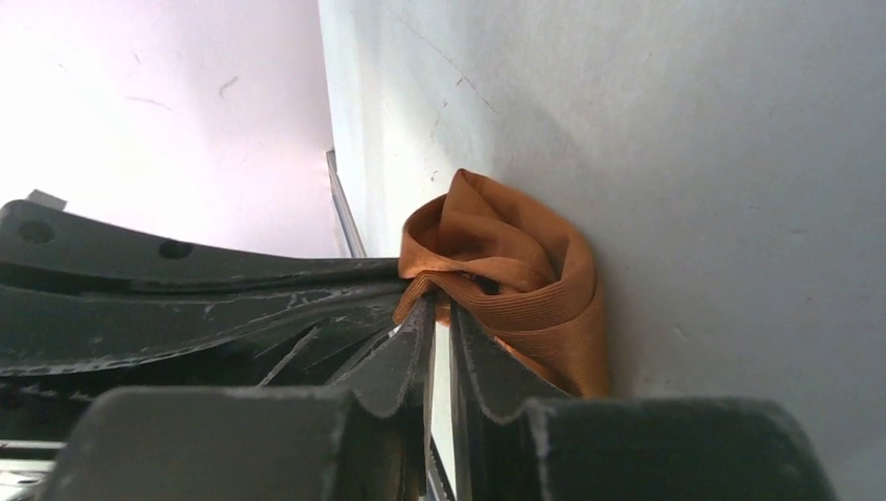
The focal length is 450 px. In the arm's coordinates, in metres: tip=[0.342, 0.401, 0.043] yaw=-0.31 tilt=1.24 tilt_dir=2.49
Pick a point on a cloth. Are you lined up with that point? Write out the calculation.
Cloth: at (493, 251)
Spot straight below the gripper: (441, 301)
Gap right in the picture ≈ 0.009 m
Gap up in the picture ≈ 0.022 m
Picture right, in the arm's axes = (cos(yaw), sin(yaw)) = (cos(-0.31), sin(-0.31)) = (0.952, -0.305)
Picture up, in the arm's axes = (-sin(yaw), cos(yaw)) = (0.305, 0.952)
Move = gap right × picture right + gap up × picture up = 0.009 × (0.952, -0.305) + 0.022 × (0.305, 0.952) = (0.015, 0.018) m
Target = tip + move = (0.342, 0.401) + (0.015, 0.018) = (0.357, 0.419) m
Distance to move = √(0.015² + 0.018²) = 0.023 m
Lined up (within 0.02 m)? 0.023 ≥ 0.02, so no
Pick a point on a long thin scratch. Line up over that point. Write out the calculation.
Long thin scratch: at (481, 98)
Spot straight below the gripper: (441, 301)
Gap right in the picture ≈ -0.036 m (measured in the arm's xy plane; from this camera angle, the point appears right of the landing spot)
Gap up in the picture ≈ 0.055 m
Picture right, in the arm's axes = (cos(yaw), sin(yaw)) = (cos(-0.31), sin(-0.31)) = (0.952, -0.305)
Picture up, in the arm's axes = (-sin(yaw), cos(yaw)) = (0.305, 0.952)
Move = gap right × picture right + gap up × picture up = -0.036 × (0.952, -0.305) + 0.055 × (0.305, 0.952) = (-0.017, 0.063) m
Target = tip + move = (0.342, 0.401) + (-0.017, 0.063) = (0.325, 0.464) m
Distance to move = √((-0.017)² + 0.063²) = 0.065 m
Lined up already (within 0.02 m)? 0.065 ≥ 0.02, so no
